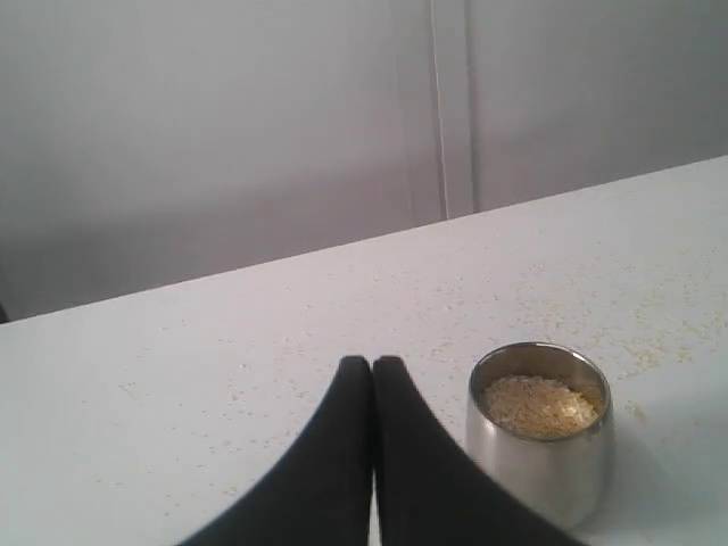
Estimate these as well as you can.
Seen from the camera, which is farther off, pixel column 49, row 352 or pixel column 256, row 107? -> pixel column 256, row 107
Pixel column 650, row 379 — depth in centimeters? Just the number. -> 36.8
What depth does the camera see pixel column 32, row 522 at in centimeters? Just the number. -> 35.0
Is pixel column 126, row 58 at a shallower depth than pixel column 104, row 470? True or false? -> false
how far is pixel column 256, row 107 from pixel column 126, row 58 in real life
(Unit: centimeters) Just the number. -> 19.8
Need depth of pixel column 292, row 221 from the camera. (Unit: centimeters) Just the number. -> 101.5
